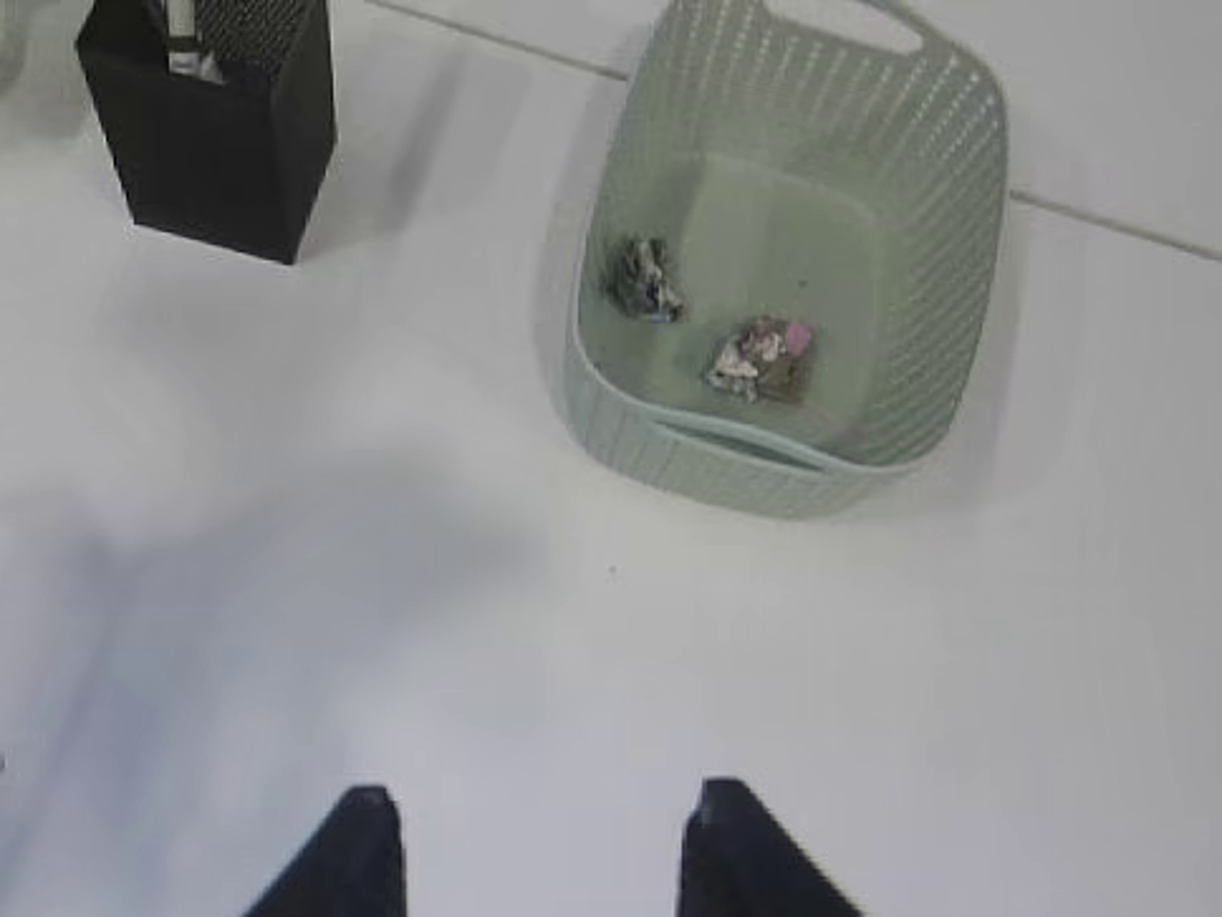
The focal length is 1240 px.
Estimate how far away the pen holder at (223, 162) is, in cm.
52.3
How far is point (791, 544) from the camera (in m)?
0.53
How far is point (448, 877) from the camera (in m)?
0.47
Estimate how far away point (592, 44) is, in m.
0.60
